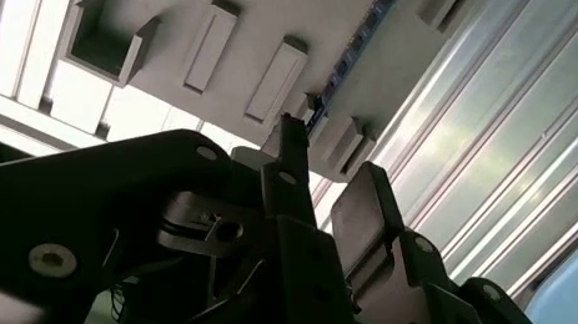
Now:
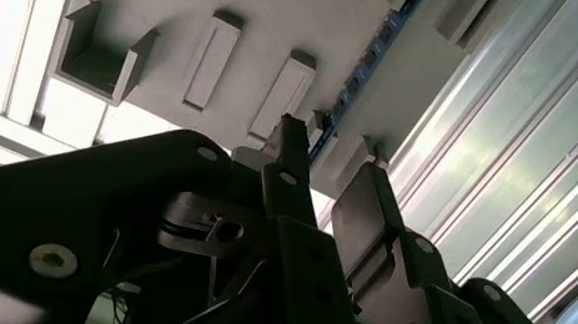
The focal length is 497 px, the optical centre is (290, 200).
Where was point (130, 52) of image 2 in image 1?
[135, 37]
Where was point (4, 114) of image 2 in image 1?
[14, 97]
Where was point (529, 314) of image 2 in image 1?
[511, 288]
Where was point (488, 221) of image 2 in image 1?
[470, 198]
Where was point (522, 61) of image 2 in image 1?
[499, 46]
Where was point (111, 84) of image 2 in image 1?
[118, 67]
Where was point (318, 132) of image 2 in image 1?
[310, 112]
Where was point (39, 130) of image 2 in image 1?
[47, 113]
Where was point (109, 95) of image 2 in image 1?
[115, 77]
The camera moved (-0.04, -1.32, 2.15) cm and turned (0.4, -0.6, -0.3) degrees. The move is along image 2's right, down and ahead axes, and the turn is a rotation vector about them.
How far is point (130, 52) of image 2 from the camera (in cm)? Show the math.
Same point in image 1: (135, 37)
Lens distortion: small
With the camera's turn undone = (135, 37) rotated by (-0.4, 0.6, 0.3) degrees = (142, 41)
Disparity in x = 142 - 130 = 12 px
Pixels from centre = 142 - 290 = -148 px
Depth = (focal length · move right - pixels from centre · move ahead) / disparity = (497 · (-0.04) - (-148) · 2.15) / 12 = (-19.88 - (-318.2)) / 12 = 298.32 / 12 = 24.9 cm
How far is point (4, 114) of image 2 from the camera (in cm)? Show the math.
Same point in image 1: (14, 97)
Lens distortion: small
With the camera's turn undone = (14, 97) rotated by (-0.4, 0.6, 0.3) degrees = (22, 100)
Disparity in x = 22 - 4 = 18 px
Pixels from centre = 22 - 290 = -268 px
Depth = (focal length · move right - pixels from centre · move ahead) / disparity = (497 · (-0.04) - (-268) · 2.15) / 18 = (-19.88 - (-576.2)) / 18 = 556.32 / 18 = 30.9 cm
